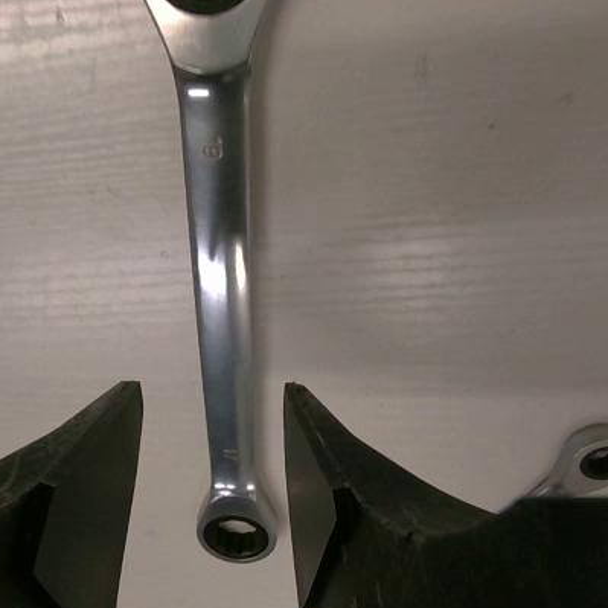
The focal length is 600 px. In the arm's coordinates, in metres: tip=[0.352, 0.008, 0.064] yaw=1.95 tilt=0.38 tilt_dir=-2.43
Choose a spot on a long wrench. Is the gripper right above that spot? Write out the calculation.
Long wrench: at (208, 32)
Spot straight below the gripper: (234, 311)
Error right in the image: about -0.006 m
Error up in the image: about 0.080 m
Image right, in the arm's axes = (cos(yaw), sin(yaw)) = (cos(1.95), sin(1.95)) = (-0.370, 0.929)
Image up, in the arm's axes = (-sin(yaw), cos(yaw)) = (-0.929, -0.370)
Move = error right * image right + error up * image up = -0.006 * (-0.370, 0.929) + 0.080 * (-0.929, -0.370) = (-0.072, -0.035) m
Goal = tip + move = (0.352, 0.008) + (-0.072, -0.035) = (0.280, -0.027) m
Distance to move = sqrt((-0.072)^2 + (-0.035)^2) = 0.080 m
Lined up (within 0.02 m)? 0.080 >= 0.02, so no
